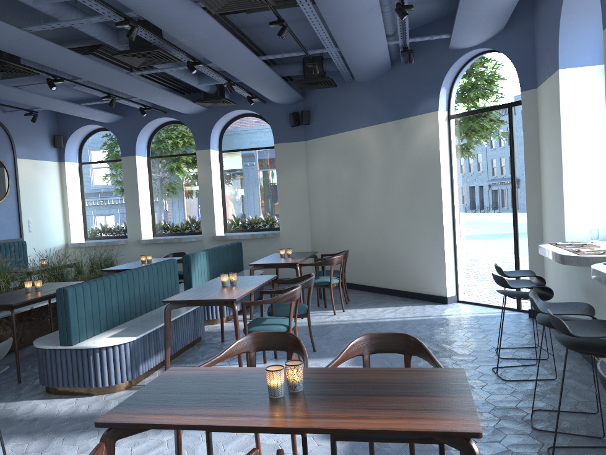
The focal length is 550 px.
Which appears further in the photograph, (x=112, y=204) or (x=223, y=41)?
(x=112, y=204)

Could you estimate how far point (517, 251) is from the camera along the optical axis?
6915 millimetres

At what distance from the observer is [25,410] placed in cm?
447

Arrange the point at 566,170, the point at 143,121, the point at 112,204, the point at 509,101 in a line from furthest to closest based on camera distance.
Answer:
the point at 112,204
the point at 143,121
the point at 509,101
the point at 566,170

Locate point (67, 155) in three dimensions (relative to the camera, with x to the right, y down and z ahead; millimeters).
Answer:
(-4924, -1510, 11450)

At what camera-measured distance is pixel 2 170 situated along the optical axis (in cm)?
974

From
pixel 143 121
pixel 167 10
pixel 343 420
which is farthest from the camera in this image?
pixel 143 121

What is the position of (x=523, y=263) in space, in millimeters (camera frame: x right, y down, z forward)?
(2755, 451, 6868)

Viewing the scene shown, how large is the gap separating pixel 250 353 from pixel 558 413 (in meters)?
1.78

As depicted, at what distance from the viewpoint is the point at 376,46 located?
22.2ft

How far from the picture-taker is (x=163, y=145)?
37.5ft

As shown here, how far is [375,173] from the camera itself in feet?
28.7

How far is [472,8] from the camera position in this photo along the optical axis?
5.61m

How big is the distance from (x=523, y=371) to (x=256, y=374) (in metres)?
3.02

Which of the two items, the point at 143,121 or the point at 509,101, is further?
the point at 143,121

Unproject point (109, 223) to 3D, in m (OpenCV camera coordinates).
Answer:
(-4.17, -0.09, 11.78)

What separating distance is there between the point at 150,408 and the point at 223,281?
330 cm

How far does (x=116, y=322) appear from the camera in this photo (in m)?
5.35

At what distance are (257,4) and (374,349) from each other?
3415 mm

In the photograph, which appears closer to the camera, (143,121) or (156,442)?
(156,442)

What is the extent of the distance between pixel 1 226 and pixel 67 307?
607cm

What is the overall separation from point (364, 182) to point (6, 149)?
648 cm

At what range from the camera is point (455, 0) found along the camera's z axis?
678cm
